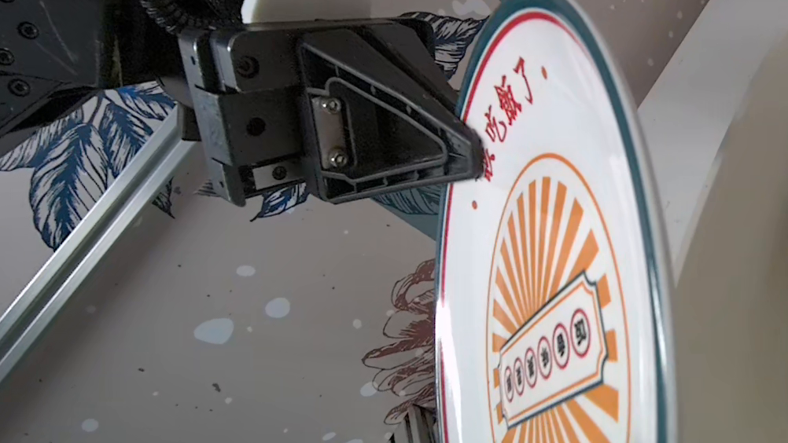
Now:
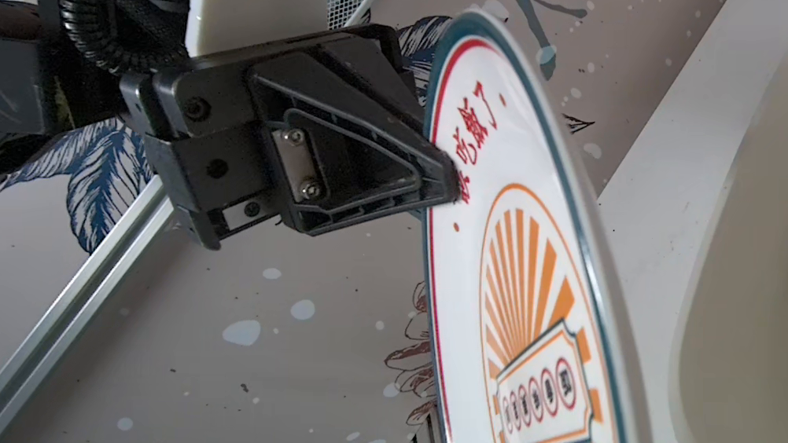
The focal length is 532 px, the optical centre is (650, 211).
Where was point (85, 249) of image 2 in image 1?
[48, 244]
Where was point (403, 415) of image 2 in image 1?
[381, 414]
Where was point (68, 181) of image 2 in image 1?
[31, 174]
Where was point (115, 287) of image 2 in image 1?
[82, 284]
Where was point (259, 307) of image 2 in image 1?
[232, 305]
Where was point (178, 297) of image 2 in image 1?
[147, 294]
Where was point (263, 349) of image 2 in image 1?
[236, 348]
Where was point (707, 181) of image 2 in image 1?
[688, 179]
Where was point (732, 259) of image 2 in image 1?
[712, 256]
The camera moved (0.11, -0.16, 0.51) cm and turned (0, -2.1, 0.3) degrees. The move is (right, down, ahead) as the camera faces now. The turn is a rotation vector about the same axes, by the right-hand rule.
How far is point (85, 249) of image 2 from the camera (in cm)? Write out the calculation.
Match in image 1: (48, 244)
Lens distortion: small
With the camera's turn undone = (48, 244) rotated by (0, 2.1, -0.3) degrees = (91, 246)
Parallax in x = 91 - 85 = 6 px, too small to triangulate
Estimated depth ≈ 51.9 cm
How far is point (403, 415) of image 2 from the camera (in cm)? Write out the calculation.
Match in image 1: (381, 414)
Lens distortion: small, but non-square pixels can throw off triangulation
Estimated depth ≈ 68.7 cm
